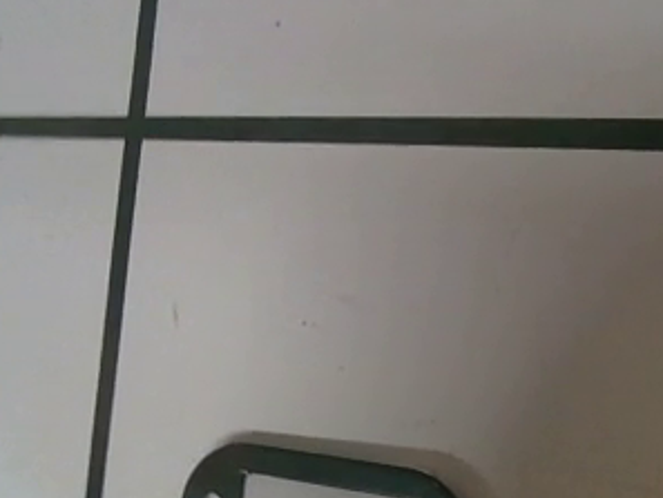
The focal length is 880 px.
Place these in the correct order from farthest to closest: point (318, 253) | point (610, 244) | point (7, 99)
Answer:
1. point (7, 99)
2. point (318, 253)
3. point (610, 244)

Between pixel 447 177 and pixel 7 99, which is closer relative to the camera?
pixel 447 177

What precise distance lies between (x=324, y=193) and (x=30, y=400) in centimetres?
6.9

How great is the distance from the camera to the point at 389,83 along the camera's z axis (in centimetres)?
12.6

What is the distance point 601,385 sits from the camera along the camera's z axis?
0.11 meters

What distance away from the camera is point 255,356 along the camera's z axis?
0.13 m

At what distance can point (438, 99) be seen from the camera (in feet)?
0.40

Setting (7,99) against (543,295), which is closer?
(543,295)

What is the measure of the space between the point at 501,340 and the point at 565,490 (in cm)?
2.1

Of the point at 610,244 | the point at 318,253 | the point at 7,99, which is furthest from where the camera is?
the point at 7,99

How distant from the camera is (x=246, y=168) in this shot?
0.454ft

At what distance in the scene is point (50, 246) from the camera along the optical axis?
0.522 ft

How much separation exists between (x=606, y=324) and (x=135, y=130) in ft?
0.28

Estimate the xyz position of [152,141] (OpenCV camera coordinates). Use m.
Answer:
(-0.029, -0.018, 0.149)

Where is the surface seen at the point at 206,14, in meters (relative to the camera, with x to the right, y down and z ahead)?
(-0.020, -0.038, 0.145)

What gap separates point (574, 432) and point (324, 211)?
0.156ft

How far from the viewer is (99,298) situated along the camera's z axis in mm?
152

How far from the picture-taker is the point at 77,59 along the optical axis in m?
0.16

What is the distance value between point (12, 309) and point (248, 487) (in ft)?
0.20

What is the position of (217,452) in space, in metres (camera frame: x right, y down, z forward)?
(-0.017, 0.031, 0.135)

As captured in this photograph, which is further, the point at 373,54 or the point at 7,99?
the point at 7,99

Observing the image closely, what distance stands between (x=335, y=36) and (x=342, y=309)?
0.132 feet

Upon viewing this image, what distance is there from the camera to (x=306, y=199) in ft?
0.43
